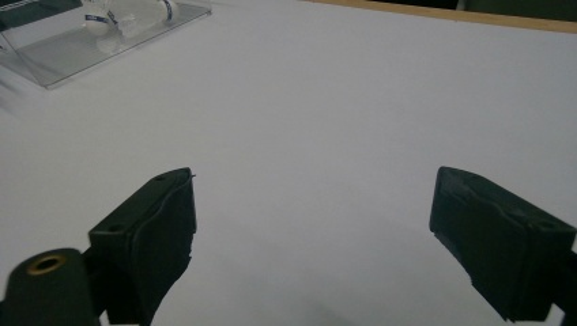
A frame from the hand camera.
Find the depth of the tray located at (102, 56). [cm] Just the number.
35.9
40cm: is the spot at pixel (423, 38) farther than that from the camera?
no
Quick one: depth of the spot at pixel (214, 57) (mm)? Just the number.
334
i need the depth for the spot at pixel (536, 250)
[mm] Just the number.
60
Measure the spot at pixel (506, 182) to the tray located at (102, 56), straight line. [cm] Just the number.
42.8
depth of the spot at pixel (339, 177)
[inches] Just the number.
7.6
